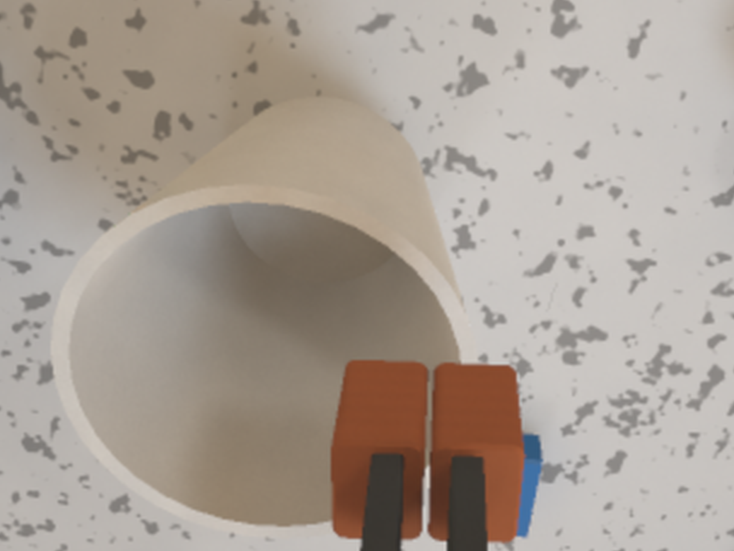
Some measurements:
1. Compute the depth of the cup seen at (257, 315) in camera coordinates. (Unit: millimeters) Roughly is fine. Number only.
219
2. Estimate the distance from the camera to point (146, 107). (Unit: millimeters) Roughly is fine. Number only.
220
3. Determine whether point (155, 230) is positioned at a distance of less than 110 mm from the camera. (Y/N)
N
4. Distance, the cup seen at (257, 315) to point (155, 230), in millimeters? Roughly is fine. Number only.
45
5. distance from point (732, 238) to point (578, 279), in millimeters? Roughly is fine. Number only.
40
